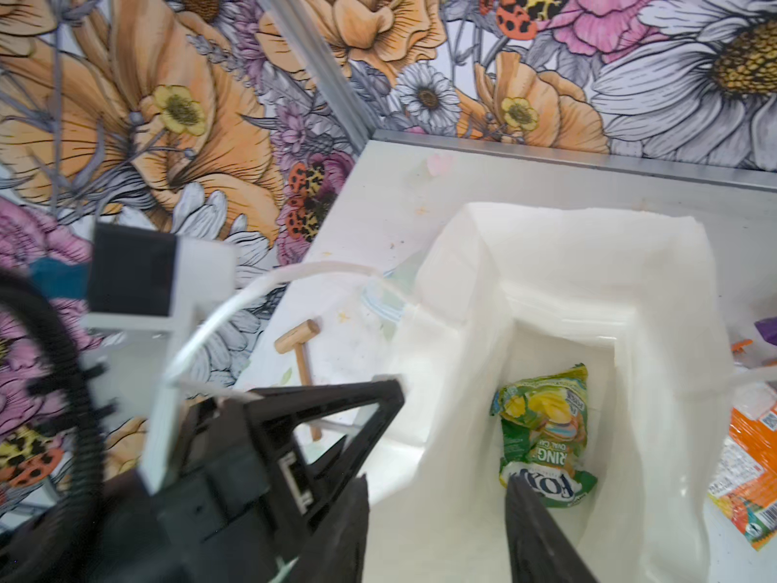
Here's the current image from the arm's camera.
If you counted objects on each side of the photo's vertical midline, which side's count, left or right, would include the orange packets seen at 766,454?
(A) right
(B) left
A
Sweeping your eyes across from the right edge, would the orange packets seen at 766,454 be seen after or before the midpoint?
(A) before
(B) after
A
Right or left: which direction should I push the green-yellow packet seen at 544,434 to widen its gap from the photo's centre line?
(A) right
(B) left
A
